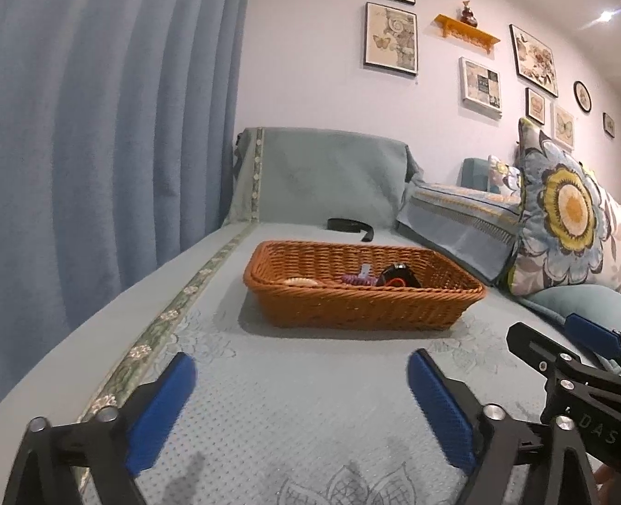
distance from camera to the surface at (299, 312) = 30.1 cm
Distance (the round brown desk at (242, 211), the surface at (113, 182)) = not visible
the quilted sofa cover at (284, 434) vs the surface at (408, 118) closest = the quilted sofa cover at (284, 434)
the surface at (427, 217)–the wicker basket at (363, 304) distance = 82.6 cm
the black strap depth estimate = 112.1 cm
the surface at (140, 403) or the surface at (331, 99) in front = the surface at (140, 403)
